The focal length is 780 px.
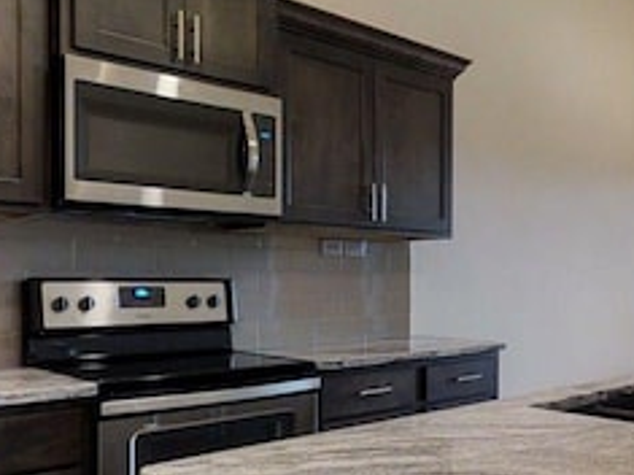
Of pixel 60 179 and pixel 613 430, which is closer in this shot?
pixel 613 430

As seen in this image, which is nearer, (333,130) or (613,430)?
(613,430)

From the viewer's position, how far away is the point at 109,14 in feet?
8.00

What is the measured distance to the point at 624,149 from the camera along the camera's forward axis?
16.5 feet

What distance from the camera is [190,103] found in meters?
2.57

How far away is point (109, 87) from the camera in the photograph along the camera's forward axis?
7.99 ft

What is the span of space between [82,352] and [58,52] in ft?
3.07

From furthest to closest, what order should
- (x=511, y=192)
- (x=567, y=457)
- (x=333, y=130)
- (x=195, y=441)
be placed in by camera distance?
1. (x=511, y=192)
2. (x=333, y=130)
3. (x=195, y=441)
4. (x=567, y=457)

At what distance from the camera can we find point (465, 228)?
3.95 m

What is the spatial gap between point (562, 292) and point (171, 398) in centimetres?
287

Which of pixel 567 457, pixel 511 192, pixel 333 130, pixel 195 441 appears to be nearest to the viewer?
pixel 567 457

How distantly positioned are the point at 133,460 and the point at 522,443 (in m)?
1.24

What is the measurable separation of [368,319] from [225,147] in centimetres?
123

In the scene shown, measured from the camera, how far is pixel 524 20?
4386 mm

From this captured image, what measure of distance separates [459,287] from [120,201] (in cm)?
197

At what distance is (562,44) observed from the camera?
15.1ft

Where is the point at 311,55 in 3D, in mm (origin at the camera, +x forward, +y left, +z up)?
(3041, -5, 678)

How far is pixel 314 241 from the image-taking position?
342 centimetres

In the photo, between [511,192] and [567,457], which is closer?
[567,457]

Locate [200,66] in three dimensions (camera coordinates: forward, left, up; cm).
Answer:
(260, 33, 53)

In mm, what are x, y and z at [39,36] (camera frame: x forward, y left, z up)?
(2389, 728, 544)

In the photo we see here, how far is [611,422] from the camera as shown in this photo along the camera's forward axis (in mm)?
1479

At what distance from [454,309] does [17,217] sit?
81.0 inches
